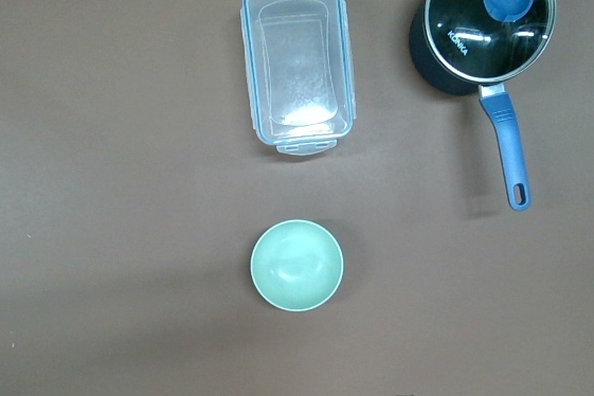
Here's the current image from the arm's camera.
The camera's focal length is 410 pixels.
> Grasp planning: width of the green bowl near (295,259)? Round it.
About 14 centimetres
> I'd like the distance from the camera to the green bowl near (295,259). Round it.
About 63 centimetres
